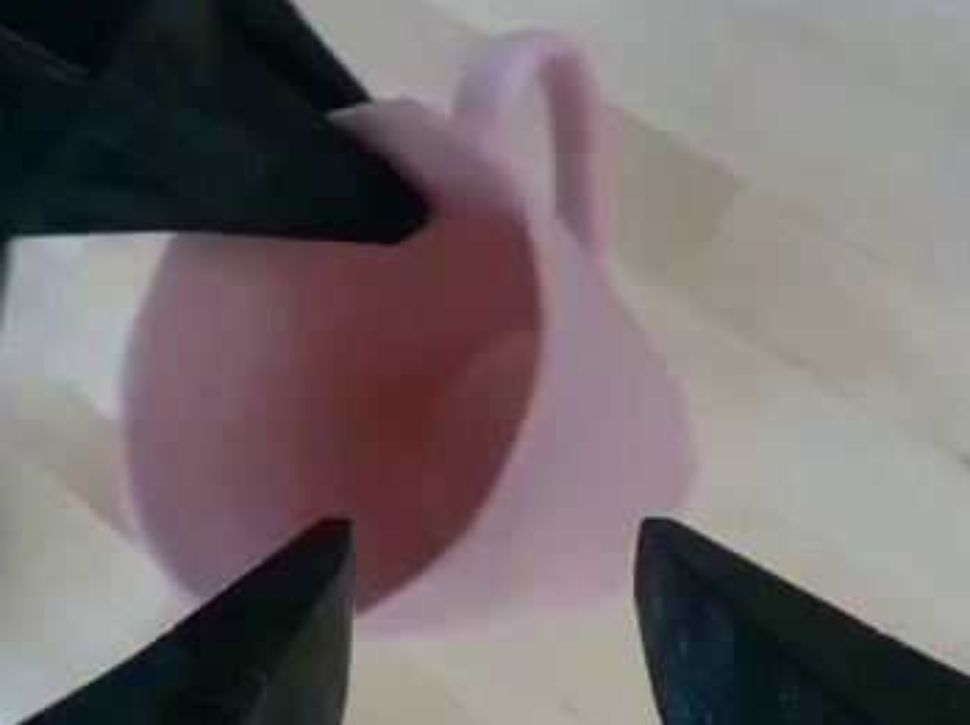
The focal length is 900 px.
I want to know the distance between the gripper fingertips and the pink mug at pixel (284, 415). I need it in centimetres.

9 centimetres

